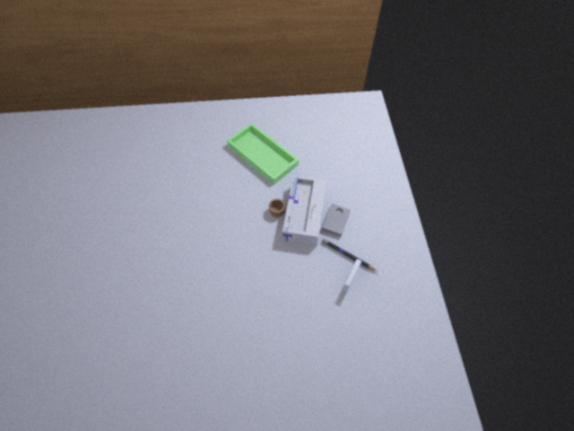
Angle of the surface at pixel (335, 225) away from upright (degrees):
89
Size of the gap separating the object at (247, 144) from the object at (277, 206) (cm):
5
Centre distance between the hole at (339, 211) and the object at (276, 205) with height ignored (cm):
12
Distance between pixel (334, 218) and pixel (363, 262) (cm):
10
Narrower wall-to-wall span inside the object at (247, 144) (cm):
6
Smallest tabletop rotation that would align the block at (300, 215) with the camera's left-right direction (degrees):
80
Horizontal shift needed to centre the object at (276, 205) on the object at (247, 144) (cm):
15
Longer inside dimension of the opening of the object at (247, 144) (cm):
14
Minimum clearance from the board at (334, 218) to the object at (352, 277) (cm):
6
